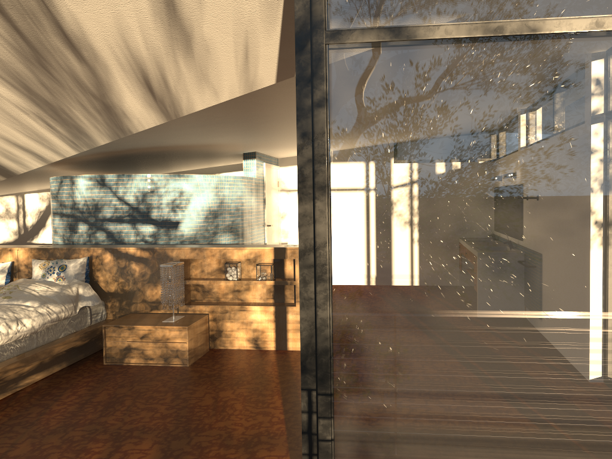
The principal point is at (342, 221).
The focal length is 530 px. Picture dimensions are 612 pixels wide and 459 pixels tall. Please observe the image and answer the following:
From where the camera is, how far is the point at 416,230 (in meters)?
1.92

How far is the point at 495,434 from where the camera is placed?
1.92 m

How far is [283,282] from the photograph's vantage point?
4948 mm

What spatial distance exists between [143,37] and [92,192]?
11.6 ft

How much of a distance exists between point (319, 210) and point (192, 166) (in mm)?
6911

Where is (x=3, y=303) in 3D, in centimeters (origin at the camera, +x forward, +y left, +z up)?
(428, 275, -67)

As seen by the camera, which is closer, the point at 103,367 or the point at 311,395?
the point at 311,395

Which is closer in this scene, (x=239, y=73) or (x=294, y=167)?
(x=239, y=73)

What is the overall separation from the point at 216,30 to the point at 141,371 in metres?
2.92

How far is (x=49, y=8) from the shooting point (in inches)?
106

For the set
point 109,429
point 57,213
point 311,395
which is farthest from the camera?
point 57,213

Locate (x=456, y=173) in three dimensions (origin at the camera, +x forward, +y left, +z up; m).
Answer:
(1.89, -0.41, 0.17)

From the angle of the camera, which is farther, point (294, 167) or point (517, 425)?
point (294, 167)

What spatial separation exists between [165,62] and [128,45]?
281 millimetres

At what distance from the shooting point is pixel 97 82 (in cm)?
370

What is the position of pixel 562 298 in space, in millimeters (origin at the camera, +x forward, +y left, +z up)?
(1868, -775, -272)

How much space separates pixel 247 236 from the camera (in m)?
7.00

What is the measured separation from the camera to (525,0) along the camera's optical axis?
6.03 ft

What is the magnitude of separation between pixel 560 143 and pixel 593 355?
76cm

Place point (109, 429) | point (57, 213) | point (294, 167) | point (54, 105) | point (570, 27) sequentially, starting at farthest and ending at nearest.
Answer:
point (294, 167), point (57, 213), point (54, 105), point (109, 429), point (570, 27)

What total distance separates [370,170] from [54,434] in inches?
107

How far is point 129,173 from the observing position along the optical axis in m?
8.30

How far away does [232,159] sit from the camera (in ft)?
26.8
